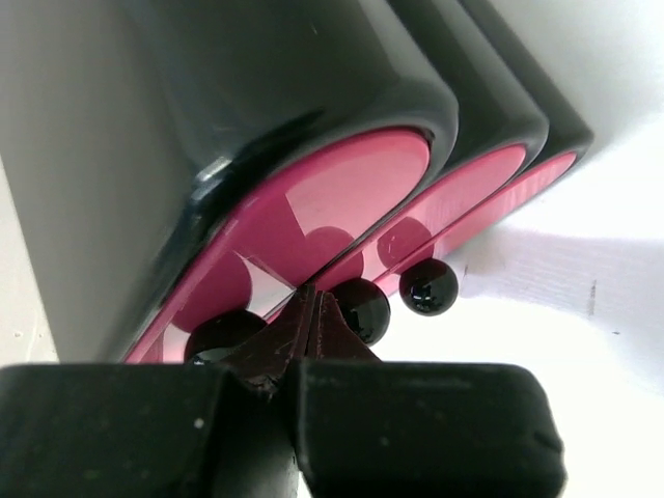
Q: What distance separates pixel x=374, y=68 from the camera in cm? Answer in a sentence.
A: The depth is 6.9cm.
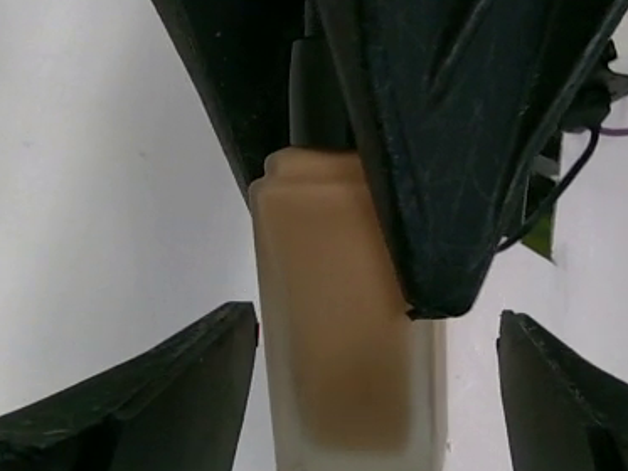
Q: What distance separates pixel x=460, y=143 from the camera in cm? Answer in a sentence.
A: The depth is 10.1cm.
